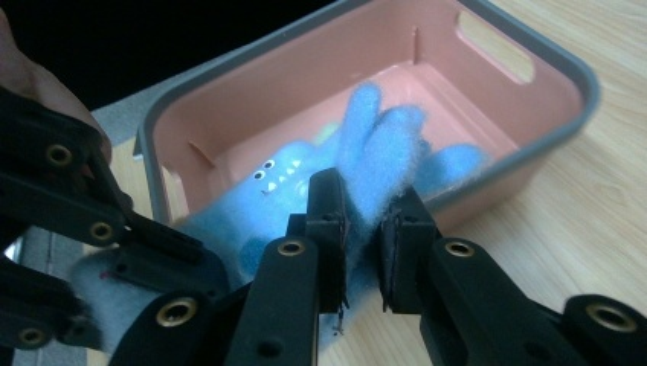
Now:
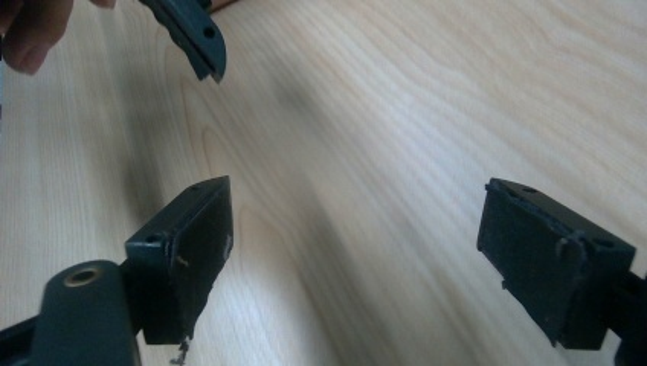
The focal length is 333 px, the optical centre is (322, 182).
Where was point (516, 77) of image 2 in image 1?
out of view
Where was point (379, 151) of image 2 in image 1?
out of view
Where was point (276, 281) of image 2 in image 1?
out of view
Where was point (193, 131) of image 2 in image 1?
out of view
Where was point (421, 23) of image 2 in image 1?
out of view
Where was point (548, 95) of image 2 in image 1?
out of view
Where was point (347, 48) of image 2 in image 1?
out of view
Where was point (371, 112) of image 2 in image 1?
out of view
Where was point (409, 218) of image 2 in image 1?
out of view
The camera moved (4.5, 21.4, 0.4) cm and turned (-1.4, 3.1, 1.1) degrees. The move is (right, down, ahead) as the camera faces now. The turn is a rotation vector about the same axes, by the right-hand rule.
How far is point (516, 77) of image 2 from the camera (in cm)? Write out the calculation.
Same point in image 1: out of view, so can't triangulate
Estimated depth ≈ 16.5 cm
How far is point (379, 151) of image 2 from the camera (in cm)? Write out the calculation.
Same point in image 1: out of view, so can't triangulate
Estimated depth ≈ 15.9 cm
